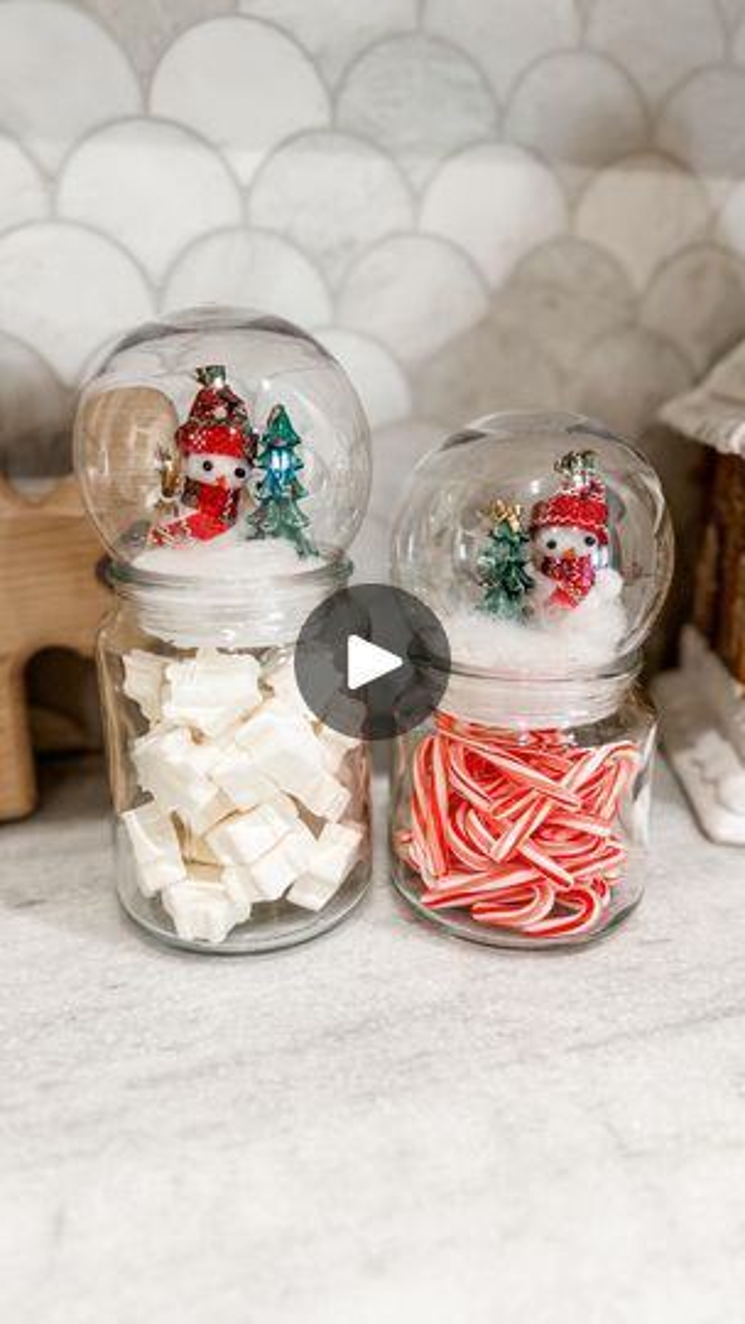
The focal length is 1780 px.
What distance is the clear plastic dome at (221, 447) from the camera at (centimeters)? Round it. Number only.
67
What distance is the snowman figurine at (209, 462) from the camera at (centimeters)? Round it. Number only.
67
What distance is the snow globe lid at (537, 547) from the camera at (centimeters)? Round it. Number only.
68
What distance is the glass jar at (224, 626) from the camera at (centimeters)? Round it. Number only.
67
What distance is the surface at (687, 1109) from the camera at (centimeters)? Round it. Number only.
60
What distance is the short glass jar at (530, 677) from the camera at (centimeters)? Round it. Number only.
67
